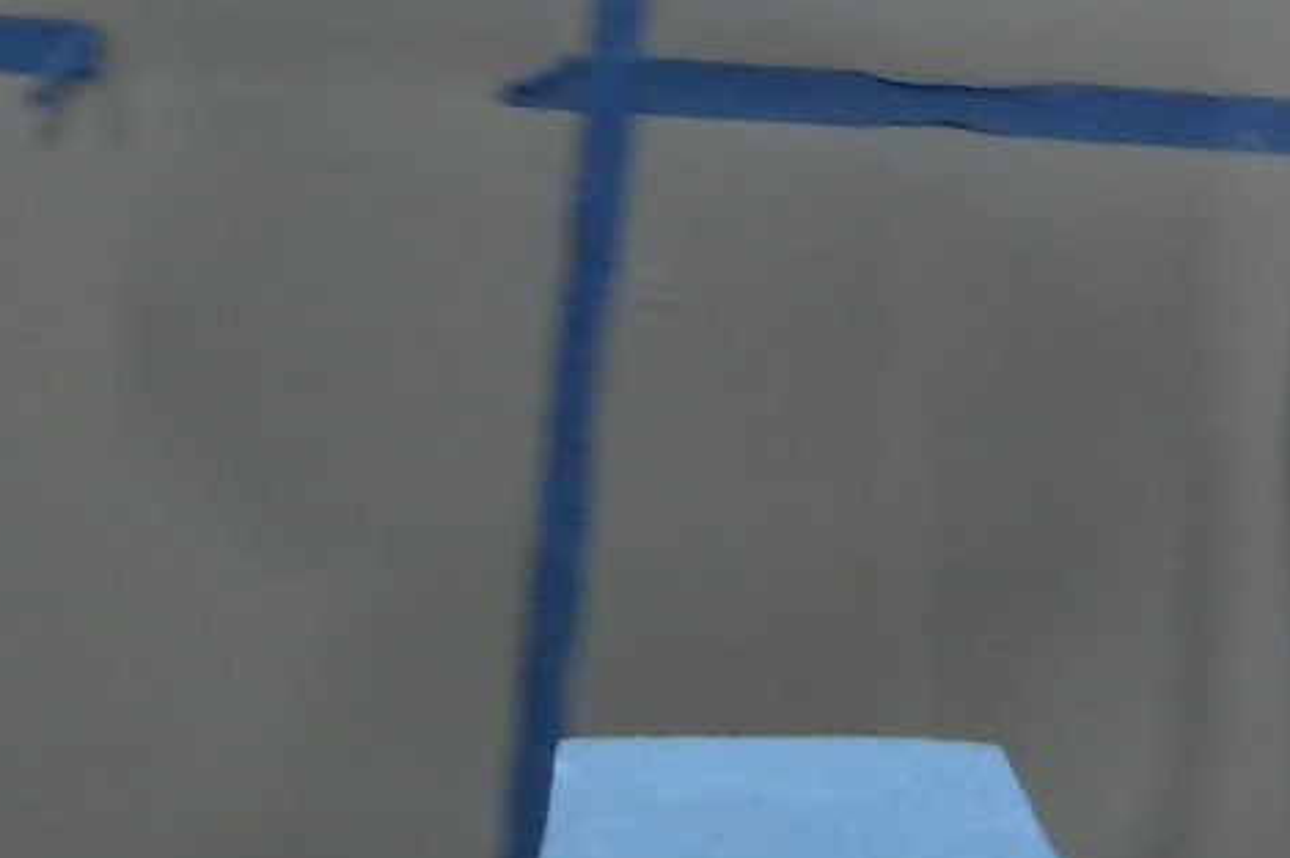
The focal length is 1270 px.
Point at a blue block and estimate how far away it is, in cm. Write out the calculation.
Location: (667, 826)
Opposite edges: (548, 829), (1038, 829)
Size in pixels = 1038 - 548 = 490 px
True size: about 5.5 cm
Distance = focal length * true size / size in pixels = 1270 * 5.5 / 490 = 14.3 cm
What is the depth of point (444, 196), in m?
0.22
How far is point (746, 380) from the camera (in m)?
0.22
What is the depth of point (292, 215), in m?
0.22
